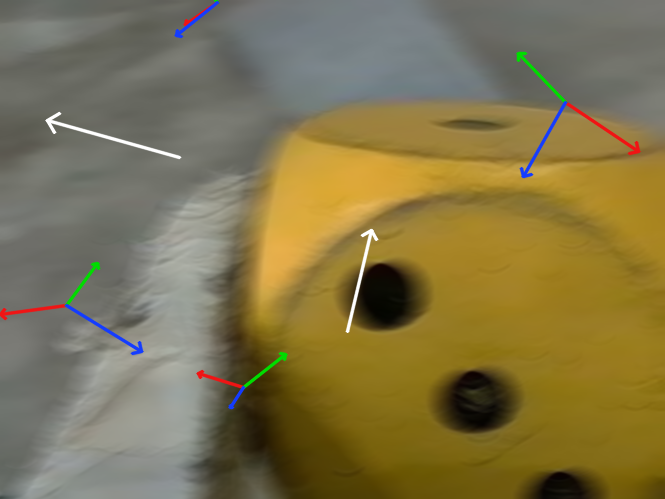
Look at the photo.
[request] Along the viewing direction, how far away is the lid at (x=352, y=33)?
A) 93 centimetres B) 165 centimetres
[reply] A
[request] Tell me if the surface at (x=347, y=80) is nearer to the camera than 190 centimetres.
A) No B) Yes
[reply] B
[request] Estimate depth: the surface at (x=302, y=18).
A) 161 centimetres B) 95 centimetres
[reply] B
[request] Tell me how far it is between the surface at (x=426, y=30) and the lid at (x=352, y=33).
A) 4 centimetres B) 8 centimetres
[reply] B
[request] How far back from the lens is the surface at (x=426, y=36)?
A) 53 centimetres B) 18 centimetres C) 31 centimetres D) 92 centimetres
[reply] D
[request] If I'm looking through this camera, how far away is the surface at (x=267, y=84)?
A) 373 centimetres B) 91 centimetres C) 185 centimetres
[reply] B
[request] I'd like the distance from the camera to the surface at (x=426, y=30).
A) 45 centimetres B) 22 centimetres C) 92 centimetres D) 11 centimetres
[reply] C
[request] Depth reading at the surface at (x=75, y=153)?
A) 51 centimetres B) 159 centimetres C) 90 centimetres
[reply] C
